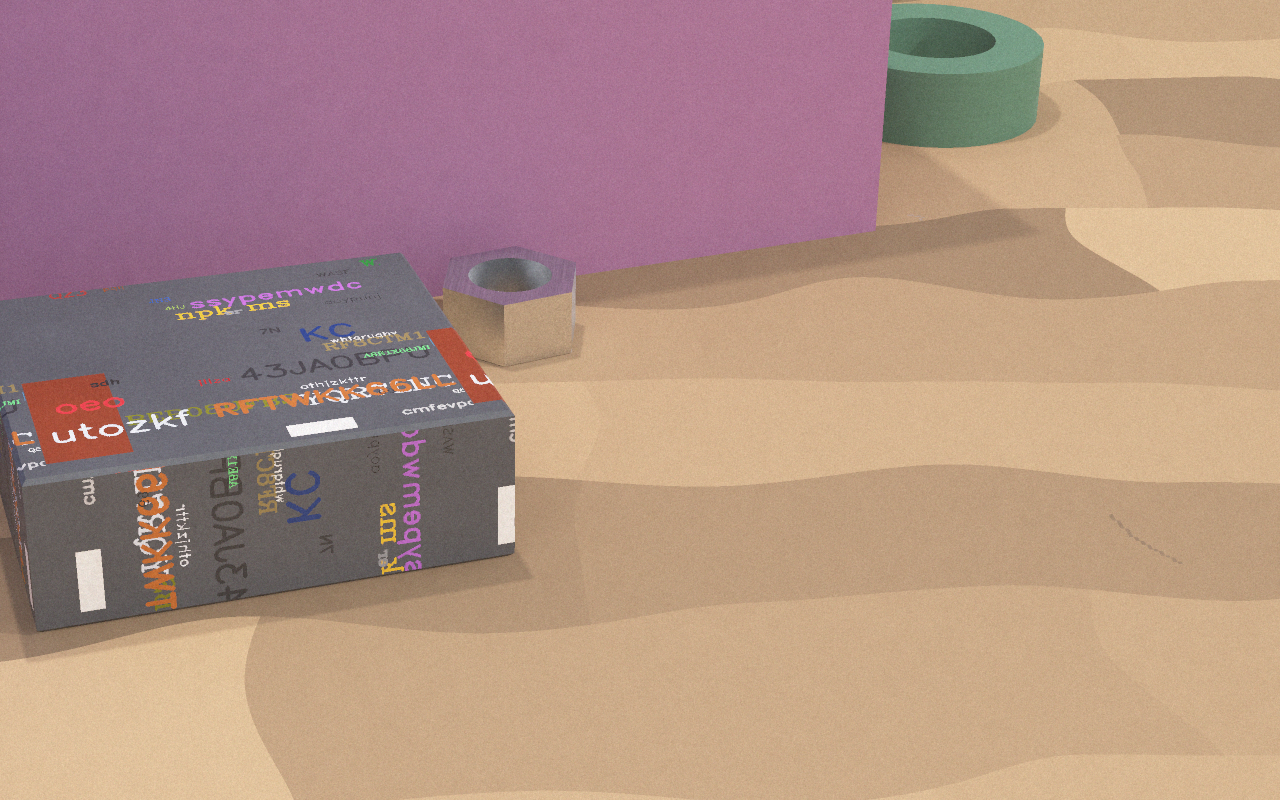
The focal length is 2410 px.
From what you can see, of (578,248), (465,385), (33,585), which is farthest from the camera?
(578,248)

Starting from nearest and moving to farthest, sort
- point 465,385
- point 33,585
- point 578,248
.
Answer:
point 33,585 → point 465,385 → point 578,248

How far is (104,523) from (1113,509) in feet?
0.580

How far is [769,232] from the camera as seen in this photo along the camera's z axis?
533 mm

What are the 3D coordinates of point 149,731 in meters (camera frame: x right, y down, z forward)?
(-0.074, 0.050, 0.363)

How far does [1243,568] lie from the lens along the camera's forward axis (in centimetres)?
41.4

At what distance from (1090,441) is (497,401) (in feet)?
0.397

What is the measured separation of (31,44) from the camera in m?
0.450

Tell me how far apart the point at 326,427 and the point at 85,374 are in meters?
0.046

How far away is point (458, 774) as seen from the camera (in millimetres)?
356

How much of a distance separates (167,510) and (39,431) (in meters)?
0.025

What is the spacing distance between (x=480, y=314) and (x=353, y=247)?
0.119 feet

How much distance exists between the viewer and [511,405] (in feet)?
1.518

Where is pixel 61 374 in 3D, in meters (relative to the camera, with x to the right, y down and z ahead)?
(-0.098, -0.004, 0.407)

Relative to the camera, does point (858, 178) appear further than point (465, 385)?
Yes

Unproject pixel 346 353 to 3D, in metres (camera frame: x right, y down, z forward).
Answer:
(-0.051, -0.008, 0.417)

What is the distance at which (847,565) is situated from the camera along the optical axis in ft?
1.352

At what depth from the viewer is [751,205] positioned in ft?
1.733

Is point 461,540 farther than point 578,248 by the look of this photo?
No

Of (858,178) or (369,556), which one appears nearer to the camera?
(369,556)

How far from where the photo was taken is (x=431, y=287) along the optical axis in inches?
19.90

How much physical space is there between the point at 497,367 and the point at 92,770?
0.482 feet

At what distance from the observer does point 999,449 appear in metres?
0.451
